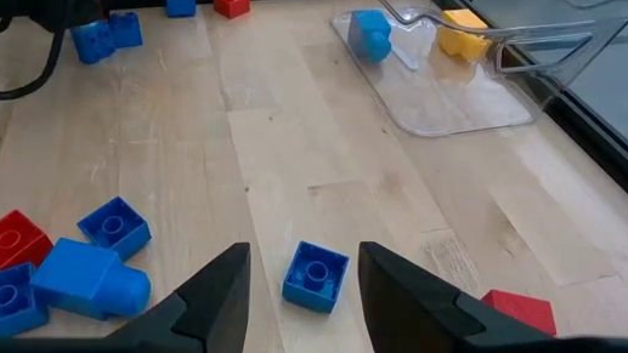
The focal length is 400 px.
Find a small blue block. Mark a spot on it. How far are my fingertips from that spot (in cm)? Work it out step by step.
Where the fingertips would meet: pixel (304, 256), depth ≈ 10.9 cm
Small blue block: pixel (315, 274), depth ≈ 24.2 cm
Ahead = object depth − fingertip depth = 24.2 − 10.9 = 13.3 cm
Right of the fingertips ≈ 2.0 cm
Down from the fingertips ≈ 3.4 cm
Total distance = √(ahead² + right² + down²) = √(13.3² + 2.0² + 3.4²) = 13.9 cm
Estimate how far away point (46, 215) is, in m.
0.278
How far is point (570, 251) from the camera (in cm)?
27.5
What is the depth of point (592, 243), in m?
0.280
